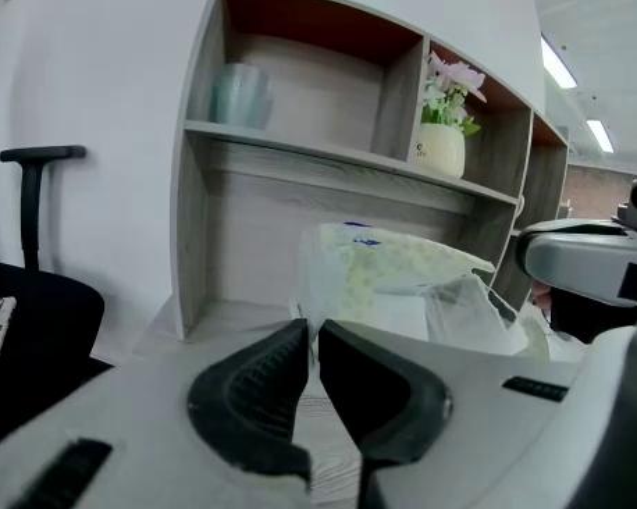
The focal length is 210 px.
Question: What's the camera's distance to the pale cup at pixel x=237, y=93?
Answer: Approximately 0.233 m.

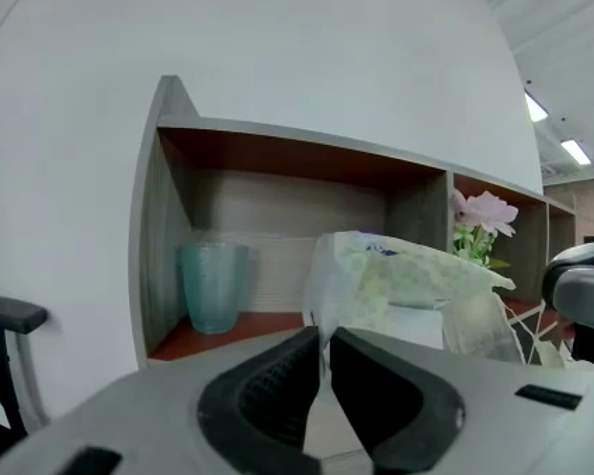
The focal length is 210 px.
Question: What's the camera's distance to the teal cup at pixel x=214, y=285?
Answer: Approximately 0.224 m.

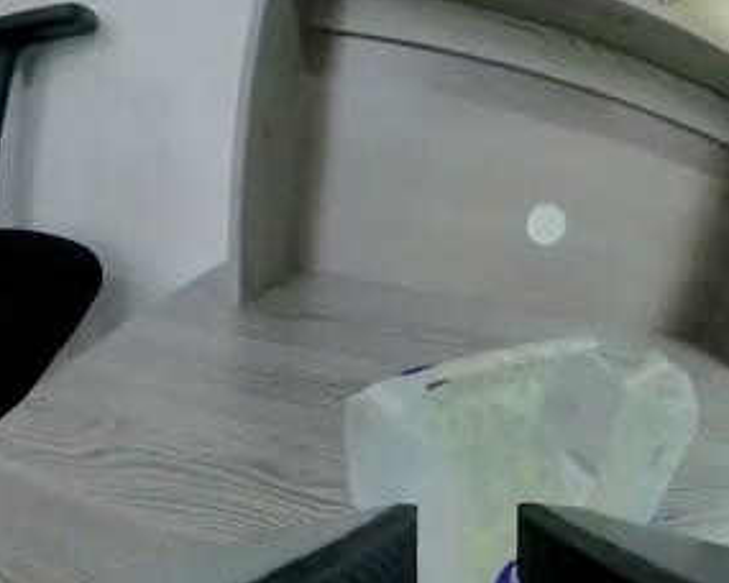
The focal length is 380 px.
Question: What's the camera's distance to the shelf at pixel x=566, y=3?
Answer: Approximately 0.271 m.

